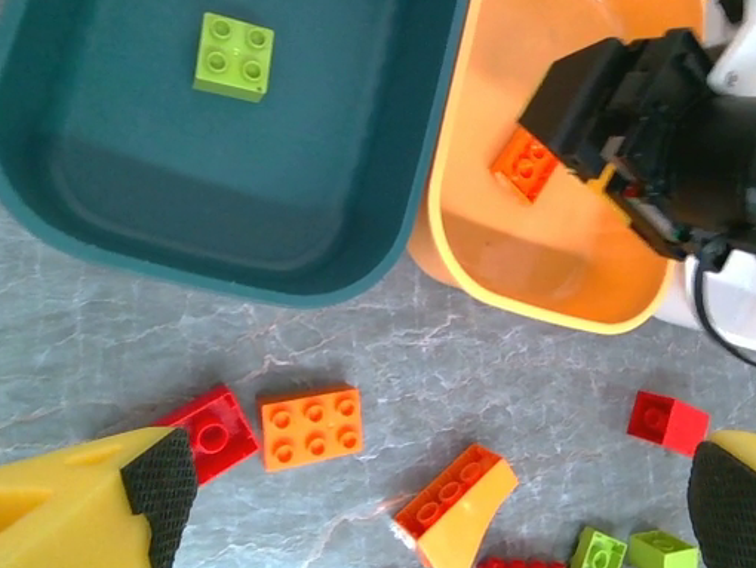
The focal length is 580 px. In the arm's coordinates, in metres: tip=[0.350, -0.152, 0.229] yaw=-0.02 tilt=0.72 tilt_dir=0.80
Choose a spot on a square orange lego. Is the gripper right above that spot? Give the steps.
Square orange lego: pixel (315, 426)
Spot straight below the gripper: (218, 338)
Offset right in the picture ≈ 0.042 m
Offset up in the picture ≈ -0.043 m
Picture right, in the arm's axes = (cos(yaw), sin(yaw)) = (cos(-0.02), sin(-0.02)) = (1.000, -0.020)
Picture up, in the arm's axes = (-sin(yaw), cos(yaw)) = (0.020, 1.000)
Move = offset right × picture right + offset up × picture up = 0.042 × (1.000, -0.020) + (-0.043) × (0.020, 1.000) = (0.041, -0.044) m
Target = tip + move = (0.350, -0.152) + (0.041, -0.044) = (0.391, -0.196) m
Distance to move = √(0.041² + (-0.044)²) = 0.060 m
Lined up (within 0.02 m)? 0.060 ≥ 0.02, so no
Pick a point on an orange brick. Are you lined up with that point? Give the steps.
Orange brick: pixel (525, 165)
Spot straight below the gripper: (218, 338)
Offset right in the picture ≈ 0.175 m
Offset up in the picture ≈ 0.095 m
Picture right, in the arm's axes = (cos(yaw), sin(yaw)) = (cos(-0.02), sin(-0.02)) = (1.000, -0.020)
Picture up, in the arm's axes = (-sin(yaw), cos(yaw)) = (0.020, 1.000)
Move = offset right × picture right + offset up × picture up = 0.175 × (1.000, -0.020) + 0.095 × (0.020, 1.000) = (0.177, 0.091) m
Target = tip + move = (0.350, -0.152) + (0.177, 0.091) = (0.527, -0.061) m
Distance to move = √(0.177² + 0.091²) = 0.199 m
Lined up (within 0.02 m)? 0.199 ≥ 0.02, so no
